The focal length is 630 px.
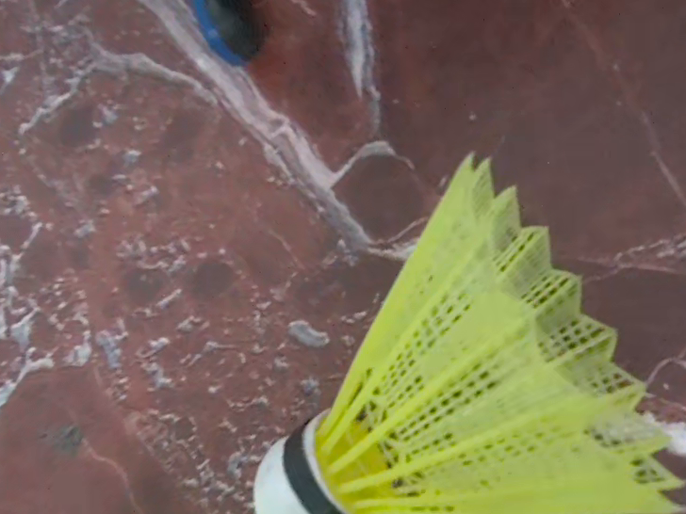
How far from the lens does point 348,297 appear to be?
15.2 centimetres

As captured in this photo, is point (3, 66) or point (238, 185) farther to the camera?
point (3, 66)

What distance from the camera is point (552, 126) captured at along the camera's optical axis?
14.6 cm

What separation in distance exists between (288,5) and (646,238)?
100 millimetres

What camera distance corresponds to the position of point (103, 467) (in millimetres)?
160

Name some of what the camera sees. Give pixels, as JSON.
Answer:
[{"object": "single shuttlecock", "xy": [467, 397]}]

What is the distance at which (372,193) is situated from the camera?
0.15 metres

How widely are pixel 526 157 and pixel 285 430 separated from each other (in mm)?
82

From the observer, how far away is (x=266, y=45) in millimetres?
168

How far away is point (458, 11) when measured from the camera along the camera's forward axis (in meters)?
0.16

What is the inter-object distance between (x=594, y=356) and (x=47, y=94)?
0.495 feet

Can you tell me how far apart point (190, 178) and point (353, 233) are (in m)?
0.04

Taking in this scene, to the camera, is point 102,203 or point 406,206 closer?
point 406,206

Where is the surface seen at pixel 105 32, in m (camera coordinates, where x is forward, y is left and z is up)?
(0.180, 0.060, 0.052)

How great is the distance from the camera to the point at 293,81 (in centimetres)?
16.4

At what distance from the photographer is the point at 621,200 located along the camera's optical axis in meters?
0.14

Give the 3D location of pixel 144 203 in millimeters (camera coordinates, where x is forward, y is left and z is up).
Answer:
(169, 49, 11)
